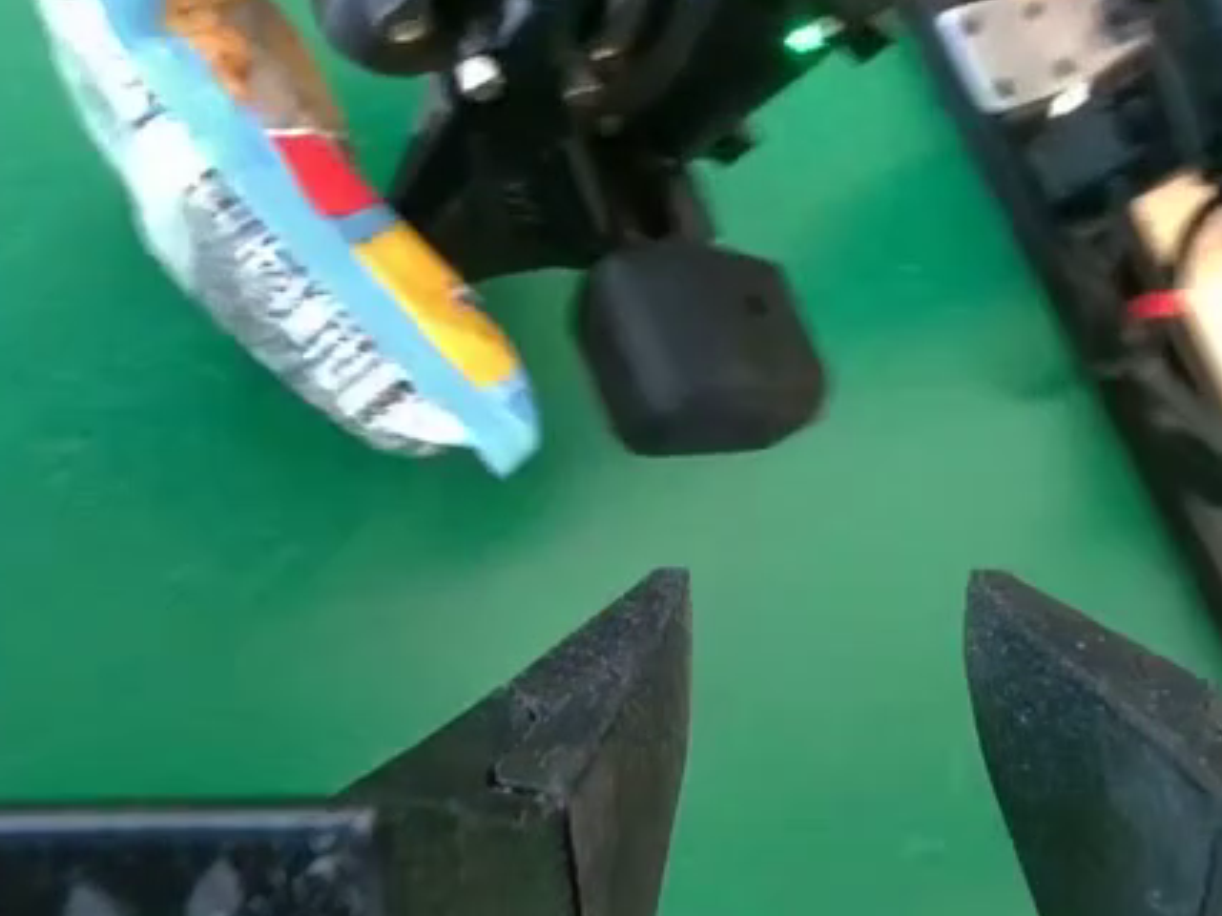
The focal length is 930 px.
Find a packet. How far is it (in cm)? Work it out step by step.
Position in the image: (276, 239)
Edges: (163, 264), (342, 141)
Size in pixels = √((342 - 163)² + (264 - 141)²) = 217 px
True size ≈ 3.7 cm
Depth = focal length × true size / size in pixels = 930 × 3.7 / 217 = 15.9 cm
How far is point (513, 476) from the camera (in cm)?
27.0
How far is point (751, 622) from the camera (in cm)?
29.9
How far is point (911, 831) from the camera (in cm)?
31.1
